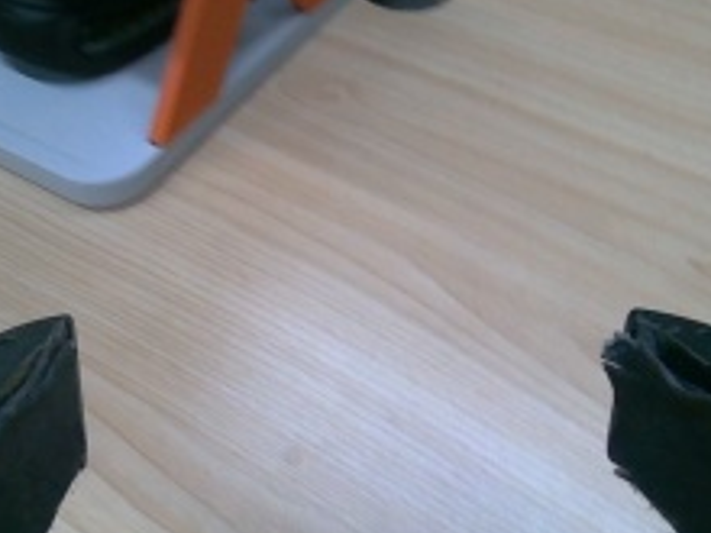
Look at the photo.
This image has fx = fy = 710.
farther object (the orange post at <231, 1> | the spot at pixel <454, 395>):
The orange post at <231, 1>
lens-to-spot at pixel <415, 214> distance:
26.8 cm
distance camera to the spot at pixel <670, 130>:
30.9 cm
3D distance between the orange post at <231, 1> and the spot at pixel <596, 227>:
15.9 cm
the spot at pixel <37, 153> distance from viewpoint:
25.6 cm
